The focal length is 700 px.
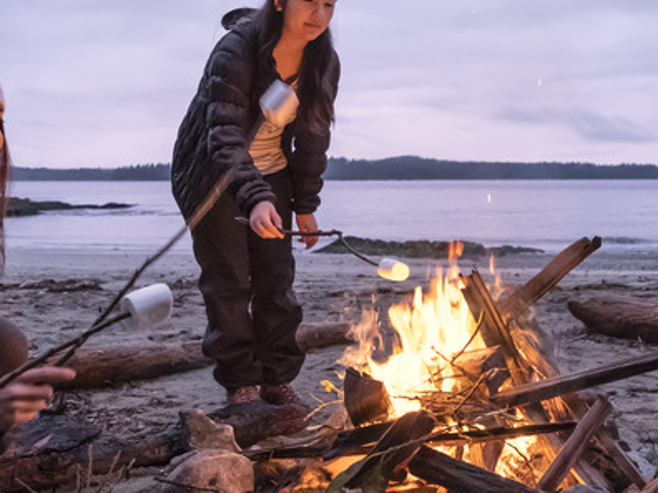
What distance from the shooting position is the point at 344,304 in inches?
320

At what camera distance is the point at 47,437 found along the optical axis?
12.1 feet

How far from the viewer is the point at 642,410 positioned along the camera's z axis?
4.33m

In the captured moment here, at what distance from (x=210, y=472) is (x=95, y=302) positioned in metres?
5.54

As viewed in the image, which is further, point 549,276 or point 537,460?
point 549,276

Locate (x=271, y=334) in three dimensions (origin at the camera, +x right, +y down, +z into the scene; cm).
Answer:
(-34, 54, 436)

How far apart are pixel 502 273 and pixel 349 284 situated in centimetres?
343

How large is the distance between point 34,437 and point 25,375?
2.06 meters

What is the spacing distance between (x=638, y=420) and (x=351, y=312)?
3782mm

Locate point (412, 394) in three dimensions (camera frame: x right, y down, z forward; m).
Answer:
(0.39, 0.68, 3.24)

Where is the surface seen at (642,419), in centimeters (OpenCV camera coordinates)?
(192, 106, 418)

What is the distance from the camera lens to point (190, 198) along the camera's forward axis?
412 cm

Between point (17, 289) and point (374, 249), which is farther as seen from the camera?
point (374, 249)

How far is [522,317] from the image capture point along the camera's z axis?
438 centimetres

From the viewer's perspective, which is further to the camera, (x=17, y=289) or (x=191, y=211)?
(x=17, y=289)

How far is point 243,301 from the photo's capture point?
13.9 feet

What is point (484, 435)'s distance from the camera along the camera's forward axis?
2760 millimetres

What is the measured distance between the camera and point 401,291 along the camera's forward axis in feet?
29.3

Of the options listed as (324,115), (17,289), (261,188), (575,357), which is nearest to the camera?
(261,188)

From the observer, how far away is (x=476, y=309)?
12.9 feet

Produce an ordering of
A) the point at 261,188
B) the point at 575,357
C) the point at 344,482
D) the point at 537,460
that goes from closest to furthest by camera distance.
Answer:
the point at 344,482, the point at 537,460, the point at 261,188, the point at 575,357

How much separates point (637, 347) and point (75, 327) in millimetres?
5086

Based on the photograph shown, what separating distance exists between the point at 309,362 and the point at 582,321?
265 centimetres
